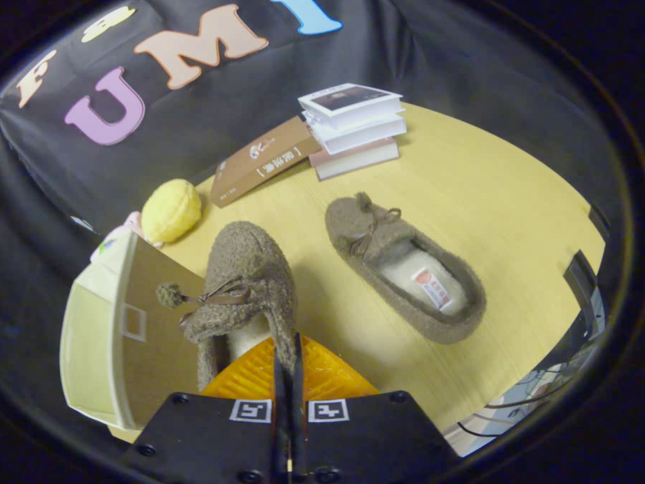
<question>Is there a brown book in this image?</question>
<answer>Yes.</answer>
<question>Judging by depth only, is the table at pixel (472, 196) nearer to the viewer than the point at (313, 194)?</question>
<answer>Yes.</answer>
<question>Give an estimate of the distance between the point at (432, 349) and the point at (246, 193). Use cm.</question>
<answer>48.7 cm.</answer>
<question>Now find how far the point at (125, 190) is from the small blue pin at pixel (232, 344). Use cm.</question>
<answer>I can't find the small blue pin in this picture.</answer>
